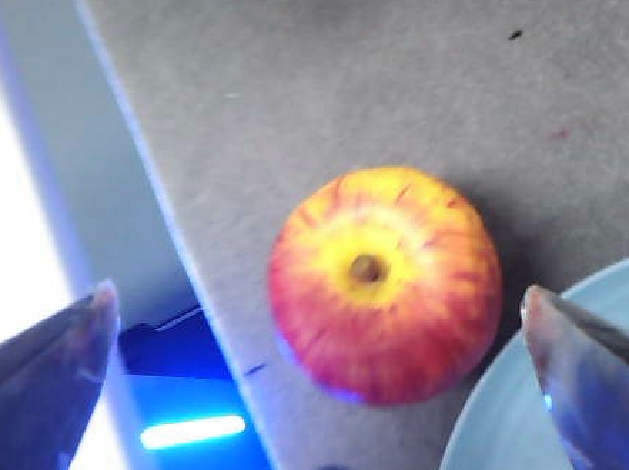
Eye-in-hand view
<question>How wide do my fingers need to spread to hold the apple? No need to be exact.</question>
<answer>Approx. 66 mm</answer>
